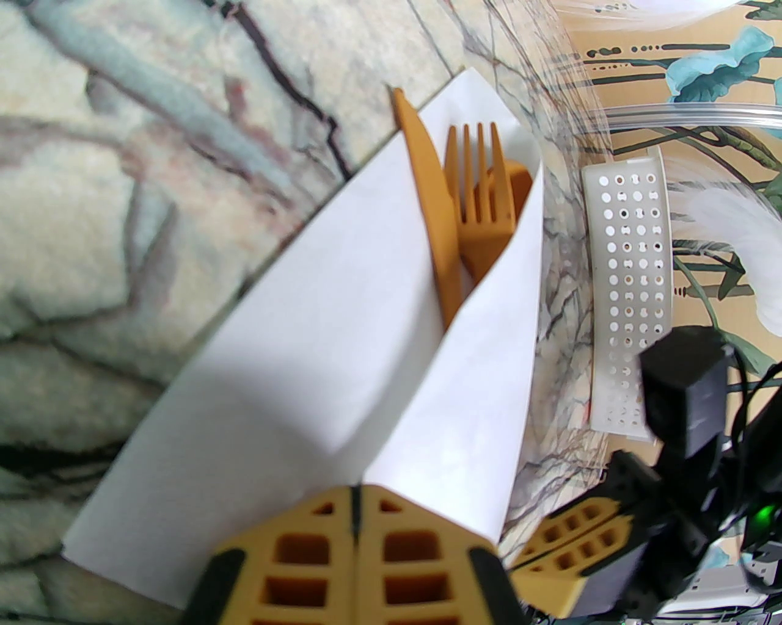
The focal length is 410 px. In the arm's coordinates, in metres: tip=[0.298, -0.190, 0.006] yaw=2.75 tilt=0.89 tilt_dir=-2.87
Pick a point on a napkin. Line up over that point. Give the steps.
Napkin: pixel (332, 378)
Where the gripper would land: (333, 488)
Error right in the image ≈ 0.000 m
Error up in the image ≈ 0.028 m
Image right, in the arm's axes = (cos(yaw), sin(yaw)) = (cos(2.75), sin(2.75)) = (-0.924, 0.382)
Image up, in the arm's axes = (-sin(yaw), cos(yaw)) = (-0.382, -0.924)
Move = error right × image right + error up × image up = 0.000 × (-0.924, 0.382) + 0.028 × (-0.382, -0.924) = (-0.011, -0.026) m
Target = tip + move = (0.298, -0.190) + (-0.011, -0.026) = (0.287, -0.216) m
Distance to move = √((-0.011)² + (-0.026)²) = 0.028 m
Lined up before the move (within 0.02 m)? 0.028 ≥ 0.02, so no
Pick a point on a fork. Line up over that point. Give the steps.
Fork: pixel (487, 224)
Where the gripper would land: (333, 488)
Error right in the image ≈ 0.050 m
Error up in the image ≈ 0.069 m
Image right, in the arm's axes = (cos(yaw), sin(yaw)) = (cos(2.75), sin(2.75)) = (-0.924, 0.382)
Image up, in the arm's axes = (-sin(yaw), cos(yaw)) = (-0.382, -0.924)
Move = error right × image right + error up × image up = 0.050 × (-0.924, 0.382) + 0.069 × (-0.382, -0.924) = (-0.073, -0.045) m
Target = tip + move = (0.298, -0.190) + (-0.073, -0.045) = (0.225, -0.235) m
Distance to move = √((-0.073)² + (-0.045)²) = 0.086 m
Lined up before the move (within 0.02 m)? 0.086 ≥ 0.02, so no
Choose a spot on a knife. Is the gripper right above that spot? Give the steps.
Knife: pixel (435, 200)
Where the gripper would land: (333, 488)
Error right in the image ≈ 0.038 m
Error up in the image ≈ 0.076 m
Image right, in the arm's axes = (cos(yaw), sin(yaw)) = (cos(2.75), sin(2.75)) = (-0.924, 0.382)
Image up, in the arm's axes = (-sin(yaw), cos(yaw)) = (-0.382, -0.924)
Move = error right × image right + error up × image up = 0.038 × (-0.924, 0.382) + 0.076 × (-0.382, -0.924) = (-0.064, -0.056) m
Target = tip + move = (0.298, -0.190) + (-0.064, -0.056) = (0.234, -0.246) m
Distance to move = √((-0.064)² + (-0.056)²) = 0.085 m
Lined up (within 0.02 m)? 0.085 ≥ 0.02, so no
